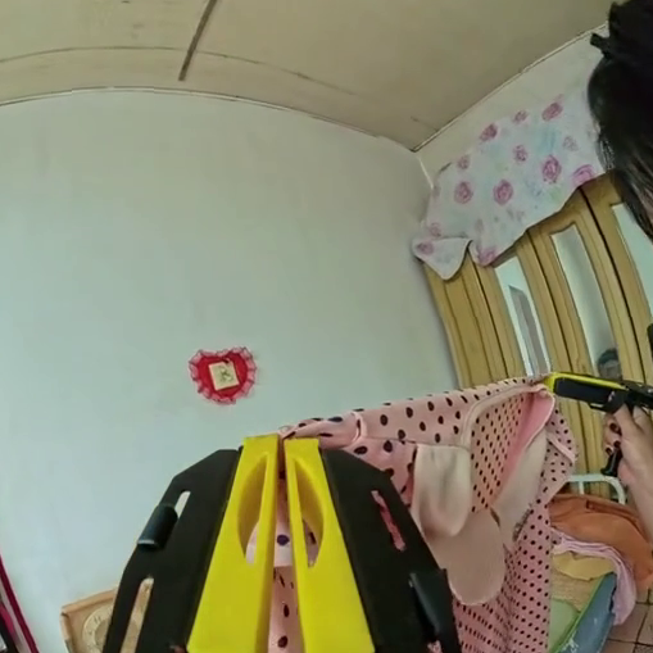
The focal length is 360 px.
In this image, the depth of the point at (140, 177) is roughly 220.7 centimeters.
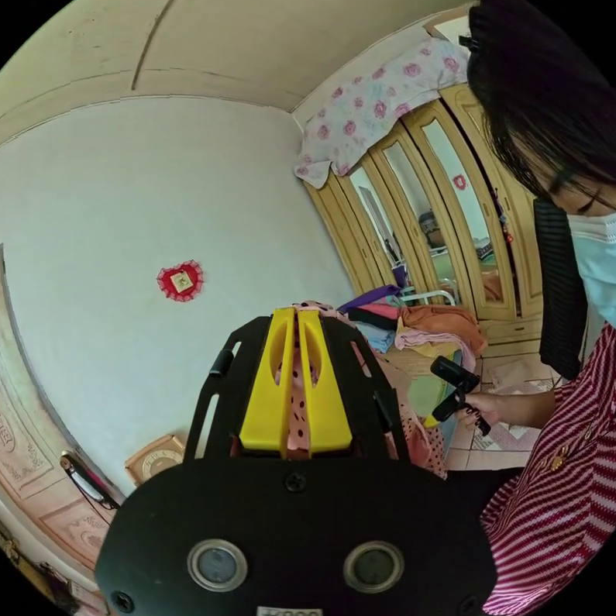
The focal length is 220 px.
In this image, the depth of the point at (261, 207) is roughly 221.1 centimeters.
